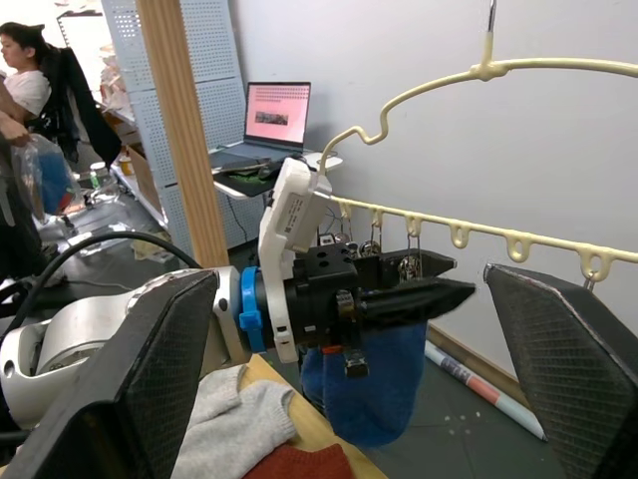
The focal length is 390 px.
<question>Tell me the distance between the camera and the laptop at (x=276, y=111).</question>
<answer>142.6 cm</answer>
<question>is the spot at pixel (x=286, y=119) closer than 260 cm to the camera
Answer yes or no.</question>
<answer>yes</answer>
<question>How far away does the spot at pixel (x=583, y=363) sit from the point where this was shot?</question>
<answer>7.0 cm</answer>
<question>Report the depth value at the spot at pixel (x=194, y=222).</question>
<answer>47.6 cm</answer>
